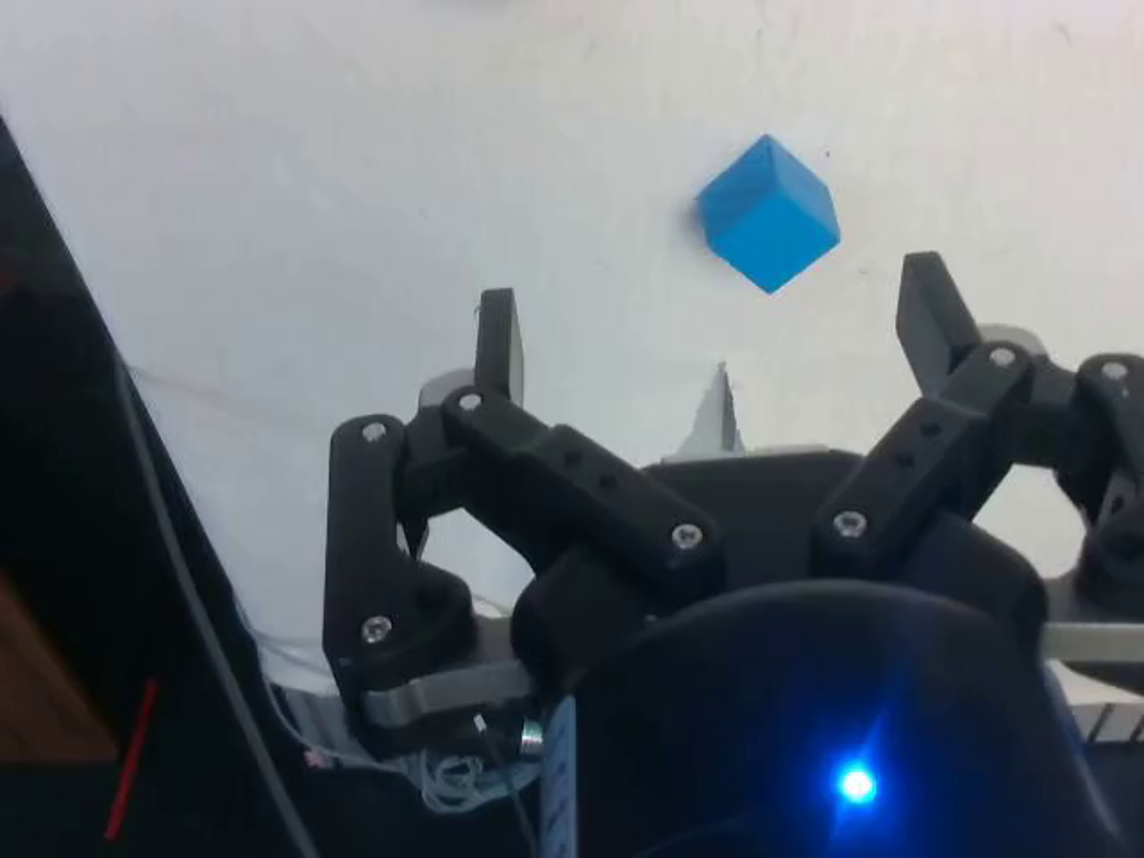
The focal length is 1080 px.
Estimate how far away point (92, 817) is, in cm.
109.2
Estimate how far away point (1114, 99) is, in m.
0.554
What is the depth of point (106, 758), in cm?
112.6
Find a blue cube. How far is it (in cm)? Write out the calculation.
Position in the image: (769, 211)
Edge pixels: (725, 168), (808, 265)
Size in pixels = sqrt((808 - 725)^2 + (265 - 168)^2) = 128 px
Actual size ≈ 6.8 cm
Distance from the camera = focal length * actual size / size in pixels = 1080 * 6.8 / 128 = 57.4 cm
